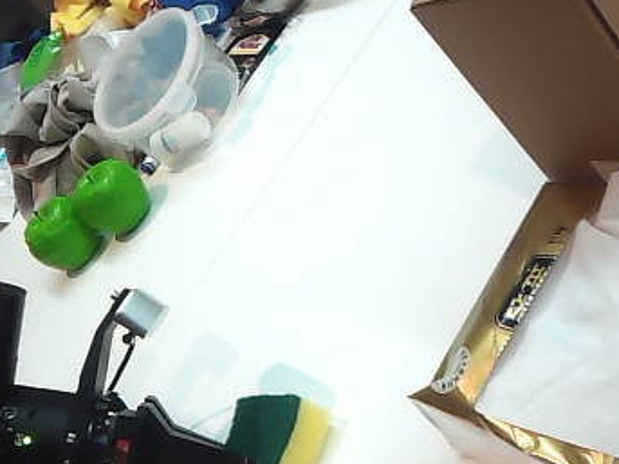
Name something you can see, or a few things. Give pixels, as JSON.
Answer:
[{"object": "clear plastic tub", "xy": [157, 78]}]

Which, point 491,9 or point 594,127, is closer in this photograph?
point 491,9

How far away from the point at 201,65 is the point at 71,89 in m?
0.200

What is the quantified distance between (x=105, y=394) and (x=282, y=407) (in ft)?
0.361

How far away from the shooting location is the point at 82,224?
2.971 ft

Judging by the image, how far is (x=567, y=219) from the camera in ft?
1.265

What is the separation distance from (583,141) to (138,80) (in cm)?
68.4

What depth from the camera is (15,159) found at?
1036 mm

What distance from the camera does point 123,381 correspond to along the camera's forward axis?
69.7 cm

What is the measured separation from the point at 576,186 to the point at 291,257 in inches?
11.23

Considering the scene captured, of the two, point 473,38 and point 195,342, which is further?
point 195,342

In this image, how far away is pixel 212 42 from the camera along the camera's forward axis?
92.4 centimetres

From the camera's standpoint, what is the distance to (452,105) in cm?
63.1

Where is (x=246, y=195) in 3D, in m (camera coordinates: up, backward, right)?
(0.034, -0.763, -0.059)

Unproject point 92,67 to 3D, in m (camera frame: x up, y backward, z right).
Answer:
(0.222, -1.109, -0.293)

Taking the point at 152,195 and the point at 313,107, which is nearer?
the point at 313,107

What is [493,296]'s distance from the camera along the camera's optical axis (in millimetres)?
385

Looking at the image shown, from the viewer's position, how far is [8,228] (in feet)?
4.036
